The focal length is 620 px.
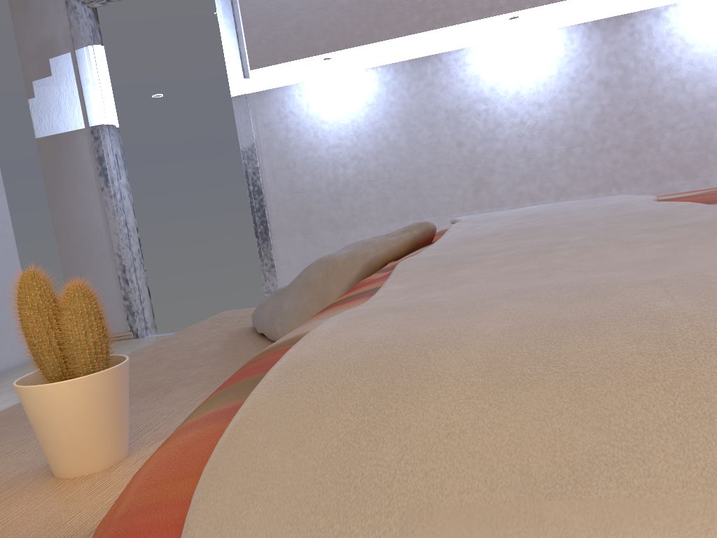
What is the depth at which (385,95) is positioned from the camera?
3291mm

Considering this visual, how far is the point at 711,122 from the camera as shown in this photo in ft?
9.67

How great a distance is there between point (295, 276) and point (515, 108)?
1493mm

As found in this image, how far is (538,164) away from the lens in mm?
3155

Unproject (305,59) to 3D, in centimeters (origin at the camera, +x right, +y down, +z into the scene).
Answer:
(-27, -107, 317)

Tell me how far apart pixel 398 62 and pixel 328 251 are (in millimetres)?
1076

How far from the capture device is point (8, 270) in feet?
11.4

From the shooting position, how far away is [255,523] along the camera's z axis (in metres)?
0.31

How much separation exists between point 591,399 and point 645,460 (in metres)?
0.04

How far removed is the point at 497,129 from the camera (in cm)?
318

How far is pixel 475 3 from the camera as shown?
2917 millimetres

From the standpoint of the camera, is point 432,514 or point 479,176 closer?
point 432,514

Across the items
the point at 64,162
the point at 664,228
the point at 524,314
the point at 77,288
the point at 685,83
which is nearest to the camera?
the point at 524,314

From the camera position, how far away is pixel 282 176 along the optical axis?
3.48 metres

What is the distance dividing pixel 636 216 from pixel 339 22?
239 cm

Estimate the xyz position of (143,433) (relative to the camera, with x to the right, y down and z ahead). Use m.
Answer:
(-0.32, 0.25, 0.94)

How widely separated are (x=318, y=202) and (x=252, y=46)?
2.88 ft

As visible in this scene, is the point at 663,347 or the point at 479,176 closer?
the point at 663,347

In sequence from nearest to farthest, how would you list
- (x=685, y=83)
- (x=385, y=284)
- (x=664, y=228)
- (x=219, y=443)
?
(x=219, y=443)
(x=385, y=284)
(x=664, y=228)
(x=685, y=83)

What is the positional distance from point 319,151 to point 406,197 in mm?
546

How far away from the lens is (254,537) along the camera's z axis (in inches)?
12.1

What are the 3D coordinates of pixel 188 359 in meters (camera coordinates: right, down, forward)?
(-0.40, 0.21, 1.44)
